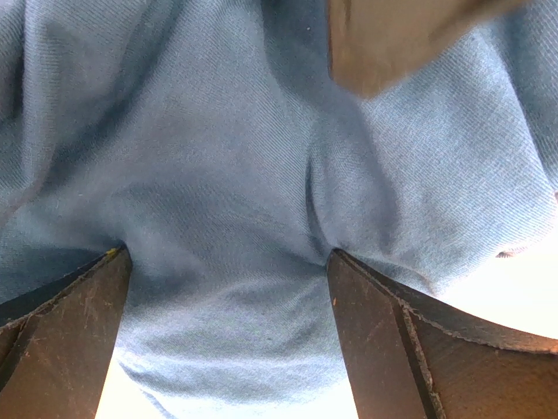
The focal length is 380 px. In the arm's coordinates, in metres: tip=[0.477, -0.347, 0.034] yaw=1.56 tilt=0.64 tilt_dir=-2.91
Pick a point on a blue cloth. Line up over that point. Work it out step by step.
Blue cloth: pixel (220, 174)
Where the gripper would land: (228, 261)
Error right in the image: about -0.001 m
Error up in the image: about 0.036 m
Image right, in the arm's axes = (cos(yaw), sin(yaw)) = (cos(1.56), sin(1.56)) = (0.011, 1.000)
Image up, in the arm's axes = (-sin(yaw), cos(yaw)) = (-1.000, 0.011)
Move = error right * image right + error up * image up = -0.001 * (0.011, 1.000) + 0.036 * (-1.000, 0.011) = (-0.036, -0.001) m
Target = tip + move = (0.477, -0.347) + (-0.036, -0.001) = (0.441, -0.348) m
Distance to move = sqrt((-0.036)^2 + (-0.001)^2) = 0.036 m
Lined up before the move (within 0.02 m)? 0.036 >= 0.02, so no
